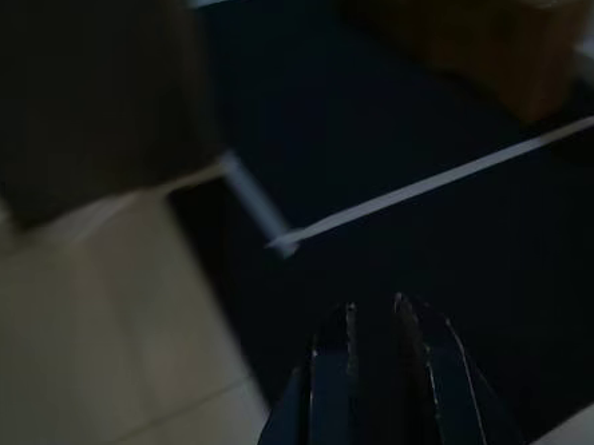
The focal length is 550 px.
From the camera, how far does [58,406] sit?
36.50 inches

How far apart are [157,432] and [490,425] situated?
2.971 feet

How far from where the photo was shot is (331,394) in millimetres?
76

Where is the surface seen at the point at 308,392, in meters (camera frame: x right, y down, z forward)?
(0.002, 0.025, 0.078)

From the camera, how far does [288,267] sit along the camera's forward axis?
3.589 feet

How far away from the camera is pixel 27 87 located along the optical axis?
1008 mm

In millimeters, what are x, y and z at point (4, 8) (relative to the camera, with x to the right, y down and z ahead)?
(-469, -344, 922)

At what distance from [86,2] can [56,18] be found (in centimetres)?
5.6

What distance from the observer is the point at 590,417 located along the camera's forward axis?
83.6 cm

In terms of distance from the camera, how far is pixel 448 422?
2.76 inches

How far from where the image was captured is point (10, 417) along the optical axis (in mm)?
928

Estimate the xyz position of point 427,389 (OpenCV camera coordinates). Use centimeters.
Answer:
(1.9, 2.4, 7.5)

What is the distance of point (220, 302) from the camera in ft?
3.426

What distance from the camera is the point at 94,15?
971 mm
